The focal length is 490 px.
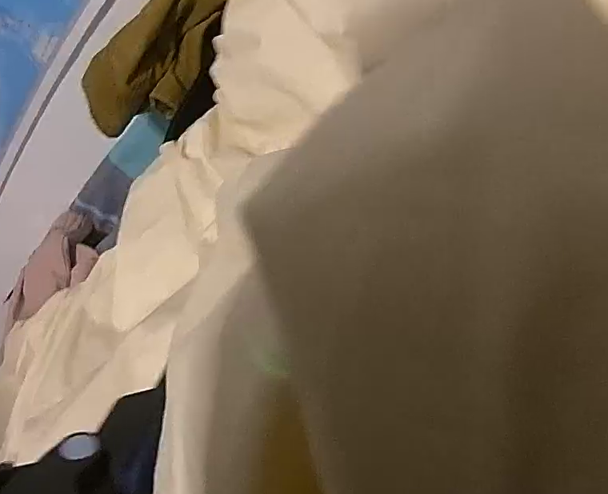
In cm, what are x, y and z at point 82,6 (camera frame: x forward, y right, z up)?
(37.3, -20.3, 21.2)

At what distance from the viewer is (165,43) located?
312 millimetres

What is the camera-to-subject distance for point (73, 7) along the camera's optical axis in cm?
37.2

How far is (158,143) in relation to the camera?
0.457 meters

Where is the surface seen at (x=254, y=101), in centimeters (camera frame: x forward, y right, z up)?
(16.9, -1.8, 5.1)

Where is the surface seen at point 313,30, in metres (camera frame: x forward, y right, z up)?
(0.144, 0.002, 0.068)

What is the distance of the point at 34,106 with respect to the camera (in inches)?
17.82

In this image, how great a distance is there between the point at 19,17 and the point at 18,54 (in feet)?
0.143

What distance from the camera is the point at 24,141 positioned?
488mm

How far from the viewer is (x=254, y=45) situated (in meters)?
0.164

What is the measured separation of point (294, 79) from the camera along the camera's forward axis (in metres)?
0.152

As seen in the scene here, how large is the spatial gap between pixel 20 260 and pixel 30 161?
0.215 m

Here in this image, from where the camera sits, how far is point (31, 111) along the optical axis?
45.8 cm

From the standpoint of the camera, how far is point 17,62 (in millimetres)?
409
